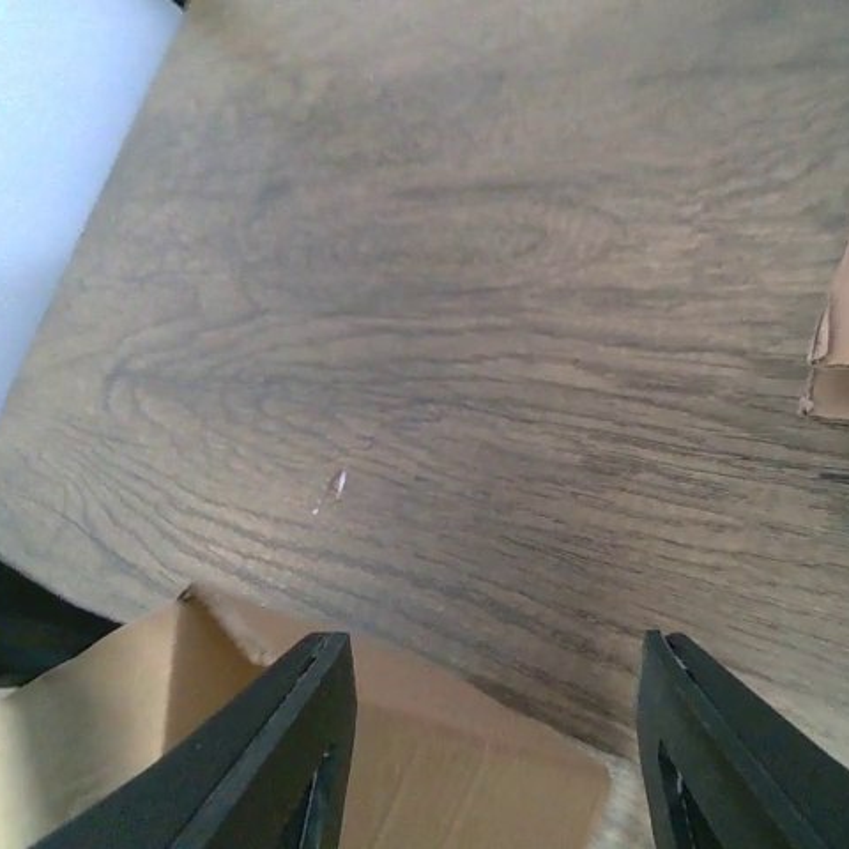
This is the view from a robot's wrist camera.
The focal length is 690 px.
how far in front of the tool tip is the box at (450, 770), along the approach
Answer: The box at (450, 770) is 0.026 meters ahead.
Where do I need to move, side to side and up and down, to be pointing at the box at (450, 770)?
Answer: Go 0.009 meters left and 0.053 meters down.
